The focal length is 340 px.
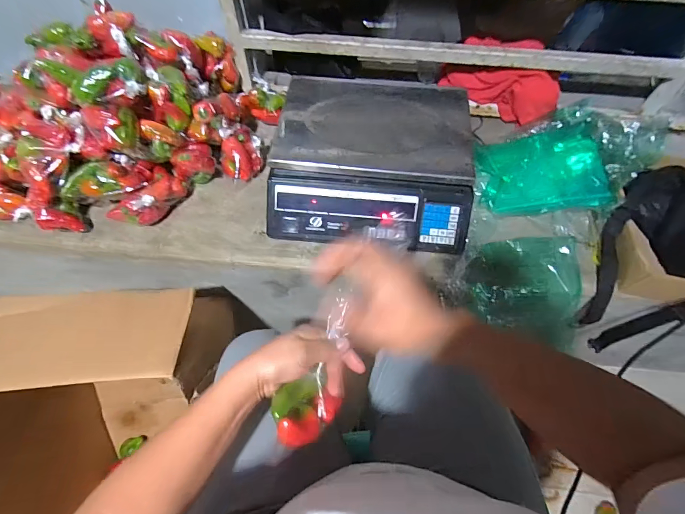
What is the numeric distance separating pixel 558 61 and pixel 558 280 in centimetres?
40.4

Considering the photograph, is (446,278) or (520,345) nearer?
(520,345)

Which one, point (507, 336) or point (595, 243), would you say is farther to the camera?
point (595, 243)

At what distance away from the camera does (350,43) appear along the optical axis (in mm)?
650

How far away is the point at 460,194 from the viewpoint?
1.804 feet

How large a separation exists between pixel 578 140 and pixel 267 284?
0.623 m

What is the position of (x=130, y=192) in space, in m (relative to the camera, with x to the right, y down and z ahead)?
(-0.362, -0.110, 0.588)

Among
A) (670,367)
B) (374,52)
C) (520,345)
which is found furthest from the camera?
(670,367)

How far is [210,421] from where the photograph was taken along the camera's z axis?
1.064ft

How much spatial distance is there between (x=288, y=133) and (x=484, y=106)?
0.435 metres

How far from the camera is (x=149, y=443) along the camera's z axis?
306mm

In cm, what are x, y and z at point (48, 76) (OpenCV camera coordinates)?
(-45.7, -28.1, 53.5)

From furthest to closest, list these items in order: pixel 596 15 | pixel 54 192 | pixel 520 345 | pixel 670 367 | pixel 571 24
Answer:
pixel 571 24
pixel 596 15
pixel 670 367
pixel 54 192
pixel 520 345

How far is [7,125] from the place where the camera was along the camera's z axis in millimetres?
580

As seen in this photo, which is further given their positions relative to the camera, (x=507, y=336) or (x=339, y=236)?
(x=339, y=236)

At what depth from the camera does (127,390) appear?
0.769 m

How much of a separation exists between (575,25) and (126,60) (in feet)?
6.949

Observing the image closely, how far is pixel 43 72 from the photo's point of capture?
1.740ft

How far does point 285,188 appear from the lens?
22.19 inches

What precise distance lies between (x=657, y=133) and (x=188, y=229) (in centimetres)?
80.5

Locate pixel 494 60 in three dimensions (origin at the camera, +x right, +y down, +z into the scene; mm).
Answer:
(284, -368, 644)

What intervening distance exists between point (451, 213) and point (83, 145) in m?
0.602

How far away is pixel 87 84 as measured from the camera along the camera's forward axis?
53.3cm
